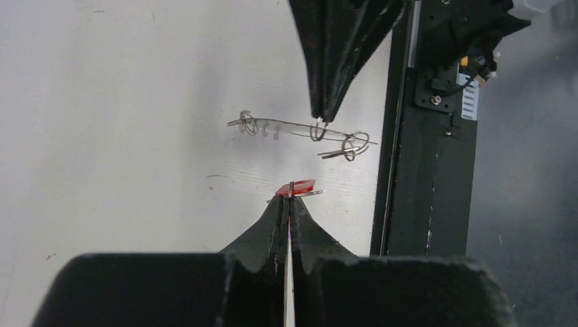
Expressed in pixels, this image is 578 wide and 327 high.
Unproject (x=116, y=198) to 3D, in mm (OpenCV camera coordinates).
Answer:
(-225, 42, 375)

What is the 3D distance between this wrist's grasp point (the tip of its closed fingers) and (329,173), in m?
0.278

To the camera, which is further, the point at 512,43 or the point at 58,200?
the point at 512,43

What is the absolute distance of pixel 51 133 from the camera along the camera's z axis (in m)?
0.369

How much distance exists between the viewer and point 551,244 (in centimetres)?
47.6

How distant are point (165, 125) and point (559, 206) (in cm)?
63.1

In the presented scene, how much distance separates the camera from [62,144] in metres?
0.369

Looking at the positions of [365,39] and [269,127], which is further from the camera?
[269,127]

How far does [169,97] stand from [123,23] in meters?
0.118

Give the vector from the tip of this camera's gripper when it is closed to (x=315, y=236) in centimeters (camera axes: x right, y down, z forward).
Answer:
(0.8, 0.3, -5.7)

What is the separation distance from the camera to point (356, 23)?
131mm

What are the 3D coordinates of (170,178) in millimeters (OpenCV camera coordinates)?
(-160, 17, 387)

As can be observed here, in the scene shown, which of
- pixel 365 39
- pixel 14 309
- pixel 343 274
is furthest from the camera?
pixel 14 309

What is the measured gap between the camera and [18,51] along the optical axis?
37.0cm

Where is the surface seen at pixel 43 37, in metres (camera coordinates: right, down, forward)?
(-0.321, -0.165, 0.376)

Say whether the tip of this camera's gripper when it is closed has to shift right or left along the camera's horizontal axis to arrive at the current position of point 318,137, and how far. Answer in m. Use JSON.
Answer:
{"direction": "right", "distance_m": 0.038}

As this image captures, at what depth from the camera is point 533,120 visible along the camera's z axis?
489 mm

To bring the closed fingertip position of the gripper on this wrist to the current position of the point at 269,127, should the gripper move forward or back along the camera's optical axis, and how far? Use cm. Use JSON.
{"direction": "forward", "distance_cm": 26.4}

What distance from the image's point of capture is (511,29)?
1.142ft

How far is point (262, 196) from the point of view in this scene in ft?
1.327

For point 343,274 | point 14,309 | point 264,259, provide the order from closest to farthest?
1. point 343,274
2. point 264,259
3. point 14,309

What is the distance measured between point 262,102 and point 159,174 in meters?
0.168

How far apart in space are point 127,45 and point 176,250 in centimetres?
27.9

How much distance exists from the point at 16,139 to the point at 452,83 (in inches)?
23.89

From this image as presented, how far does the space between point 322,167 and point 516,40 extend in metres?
0.408

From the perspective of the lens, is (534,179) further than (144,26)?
Yes

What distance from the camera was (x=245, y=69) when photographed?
0.414m
